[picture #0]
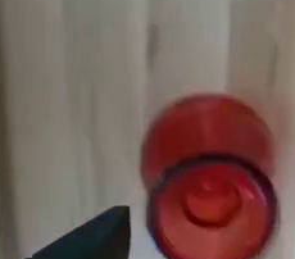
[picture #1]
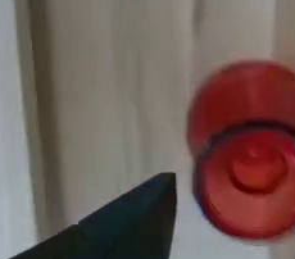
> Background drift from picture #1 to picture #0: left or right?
left
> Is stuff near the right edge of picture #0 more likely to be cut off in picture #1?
yes
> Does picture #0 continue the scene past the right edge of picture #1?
yes
